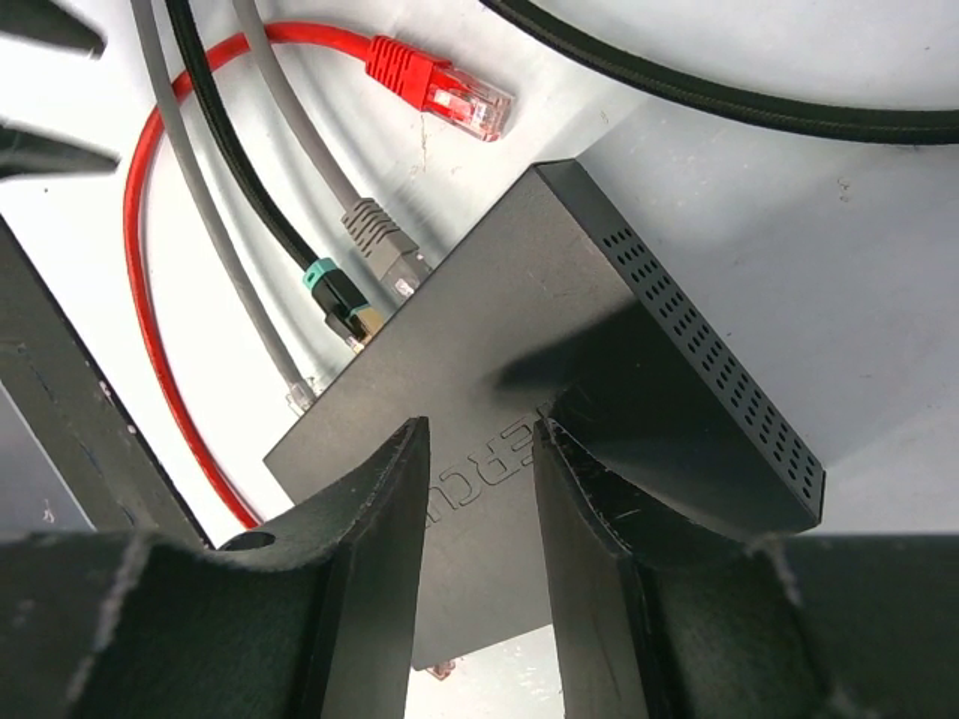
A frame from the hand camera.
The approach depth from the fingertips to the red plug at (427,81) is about 3 inches.
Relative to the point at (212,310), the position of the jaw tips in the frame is lower.
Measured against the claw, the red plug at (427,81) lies left.
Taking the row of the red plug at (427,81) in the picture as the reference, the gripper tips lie below it.
